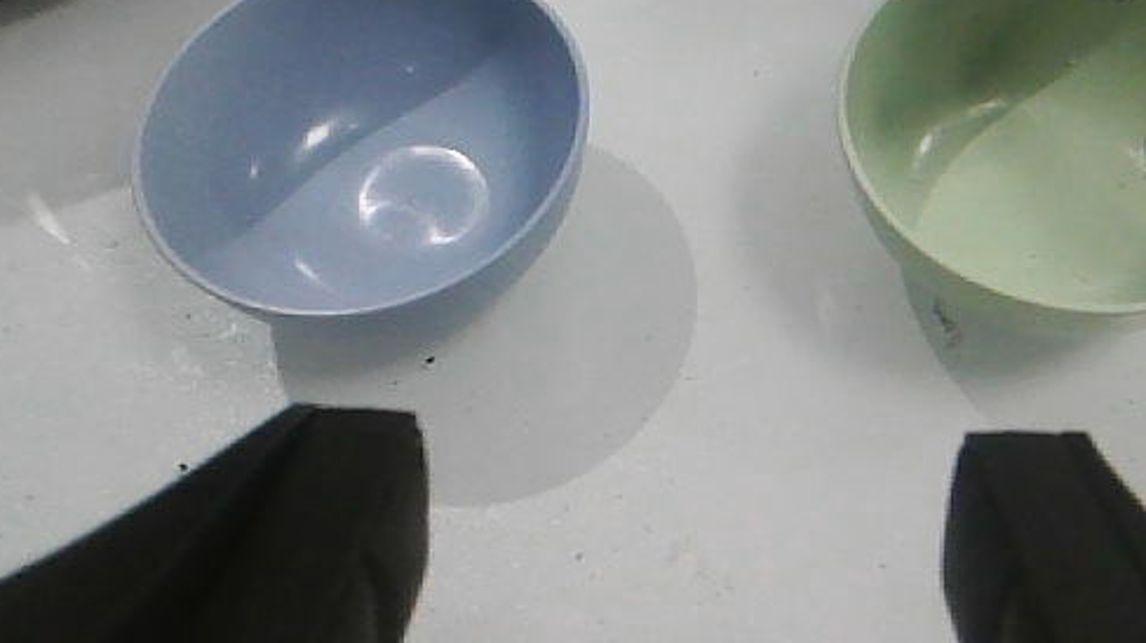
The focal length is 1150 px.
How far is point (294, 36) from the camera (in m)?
0.386
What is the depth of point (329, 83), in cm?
39.8
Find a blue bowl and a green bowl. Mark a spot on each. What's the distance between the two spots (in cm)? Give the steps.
Blue bowl: at (360, 139), depth ≈ 40.5 cm
Green bowl: at (1081, 158), depth ≈ 39.1 cm
Difference across the image ≈ 24.8 cm
Depth difference = 40.5 − 39.1 = 1.4 cm
Total distance = √(difference across the image² + depth difference²) = √(24.8² + 1.4²) = 24.8 cm
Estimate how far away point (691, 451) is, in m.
0.347
